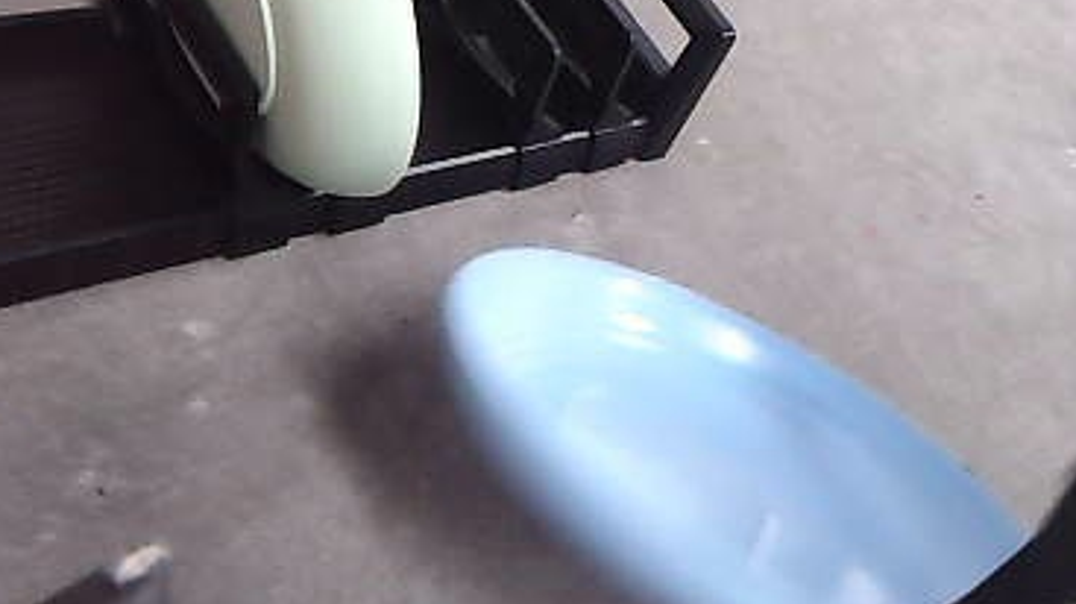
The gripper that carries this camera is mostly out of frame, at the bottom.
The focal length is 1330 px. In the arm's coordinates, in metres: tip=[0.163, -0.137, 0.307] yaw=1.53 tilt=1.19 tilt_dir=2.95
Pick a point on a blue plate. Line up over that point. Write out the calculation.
Blue plate: at (699, 455)
Spot straight below the gripper: below the picture
Gap right in the picture ≈ 0.100 m
Gap up in the picture ≈ 0.206 m
Picture right, in the arm's axes = (cos(yaw), sin(yaw)) = (cos(1.53), sin(1.53)) = (0.041, 0.999)
Picture up, in the arm's axes = (-sin(yaw), cos(yaw)) = (-0.999, 0.041)
Move = gap right × picture right + gap up × picture up = 0.100 × (0.041, 0.999) + 0.206 × (-0.999, 0.041) = (-0.202, 0.108) m
Target = tip + move = (0.163, -0.137) + (-0.202, 0.108) = (-0.039, -0.029) m
Length of the move = √((-0.202)² + 0.108²) = 0.229 m
Lined up to begin with (within 0.02 m)? 0.229 ≥ 0.02, so no
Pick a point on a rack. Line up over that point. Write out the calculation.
Rack: at (1, 148)
Spot straight below the gripper: below the picture
Gap right in the picture ≈ -0.149 m
Gap up in the picture ≈ 0.300 m
Picture right, in the arm's axes = (cos(yaw), sin(yaw)) = (cos(1.53), sin(1.53)) = (0.041, 0.999)
Picture up, in the arm's axes = (-sin(yaw), cos(yaw)) = (-0.999, 0.041)
Move = gap right × picture right + gap up × picture up = -0.149 × (0.041, 0.999) + 0.300 × (-0.999, 0.041) = (-0.306, -0.137) m
Target = tip + move = (0.163, -0.137) + (-0.306, -0.137) = (-0.143, -0.274) m
Length of the move = √((-0.306)² + (-0.137)²) = 0.335 m
Lined up to begin with (within 0.02 m)? 0.335 ≥ 0.02, so no
